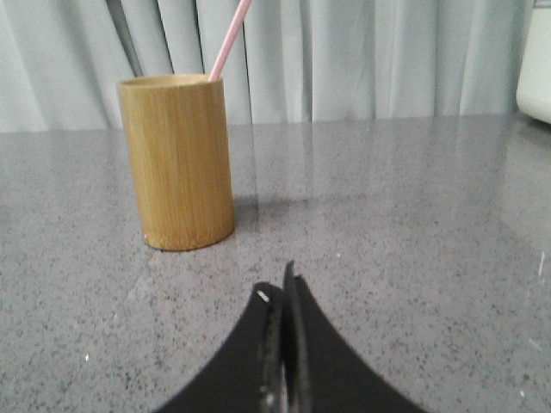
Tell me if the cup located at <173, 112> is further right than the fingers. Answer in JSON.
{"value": false}
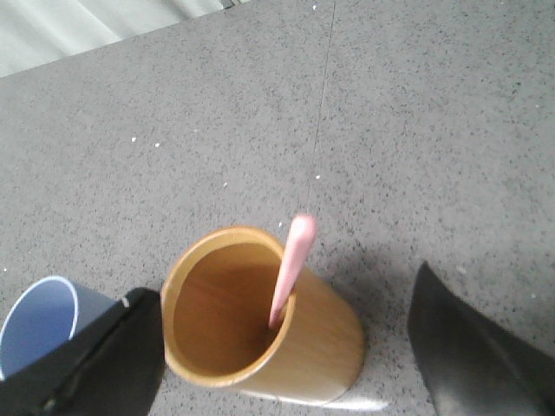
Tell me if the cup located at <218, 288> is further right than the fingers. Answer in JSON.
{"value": false}
